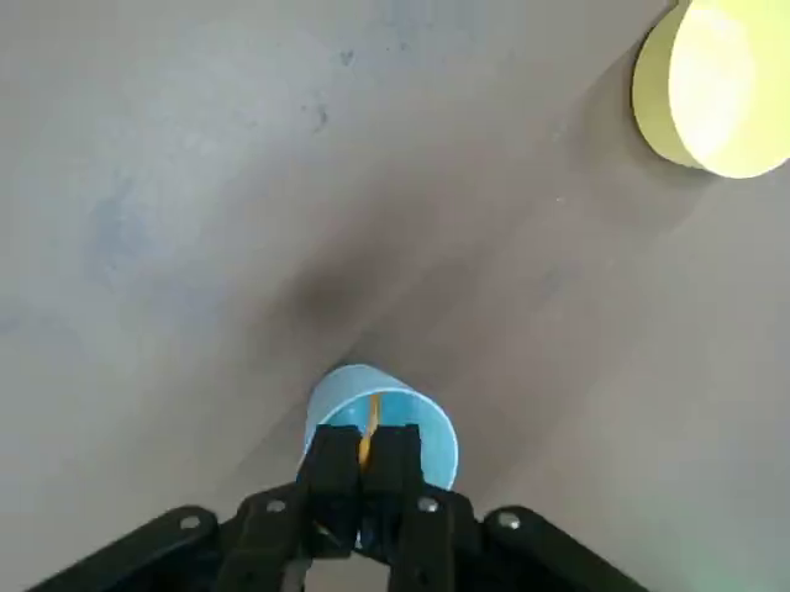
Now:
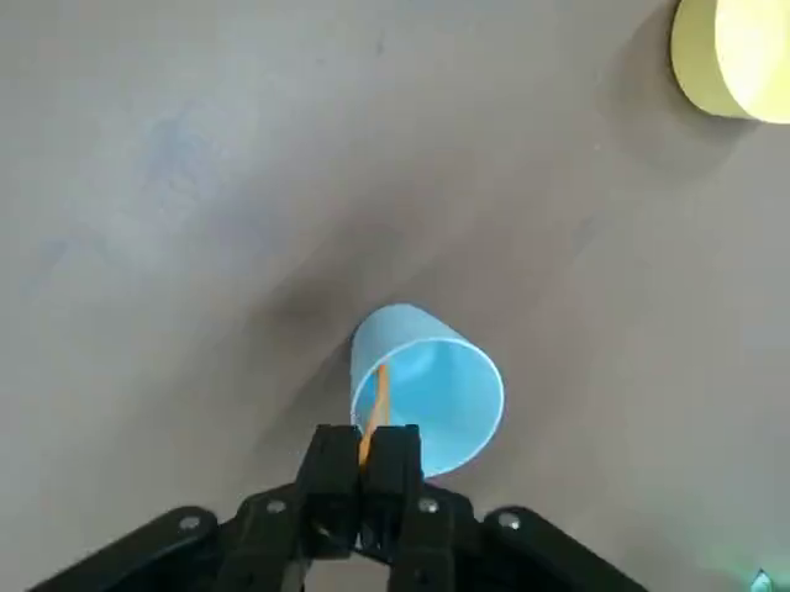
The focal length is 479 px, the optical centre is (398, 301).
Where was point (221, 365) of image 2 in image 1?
[179, 426]
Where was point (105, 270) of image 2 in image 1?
[59, 339]
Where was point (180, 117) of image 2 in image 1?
[128, 190]
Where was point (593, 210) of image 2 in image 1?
[556, 261]
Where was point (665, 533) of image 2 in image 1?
[641, 572]
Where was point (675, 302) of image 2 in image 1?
[646, 348]
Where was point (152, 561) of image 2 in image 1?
on the gripper
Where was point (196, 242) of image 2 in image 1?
[149, 309]
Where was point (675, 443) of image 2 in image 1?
[649, 485]
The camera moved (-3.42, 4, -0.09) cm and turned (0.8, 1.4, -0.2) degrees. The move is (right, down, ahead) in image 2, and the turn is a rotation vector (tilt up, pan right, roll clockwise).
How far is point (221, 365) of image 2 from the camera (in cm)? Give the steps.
Same point in image 1: (179, 426)
Lens distortion: small
Without the rotation = (179, 426) rotated by (-0.8, -1.4, 0.2) degrees = (163, 434)
Shift in y = 434 − 365 = 69 px
Pixels from centre = 434 − 301 = 133 px
Depth = (focal length × move down − pixels from centre × move ahead) / shift = (479 × 4 − 133 × (-0.09)) / 69 = (1916 − (-11.97)) / 69 = 1927.97 / 69 = 27.9 cm
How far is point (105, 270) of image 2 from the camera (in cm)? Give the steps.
Same point in image 1: (59, 339)
Lens distortion: small
Without the rotation = (59, 339) rotated by (-0.8, -1.4, 0.2) degrees = (41, 345)
Shift in y = 345 − 270 = 75 px
Pixels from centre = 345 − 301 = 44 px
Depth = (focal length × move down − pixels from centre × move ahead) / shift = (479 × 4 − 44 × (-0.09)) / 75 = (1916 − (-3.96)) / 75 = 1919.96 / 75 = 25.6 cm
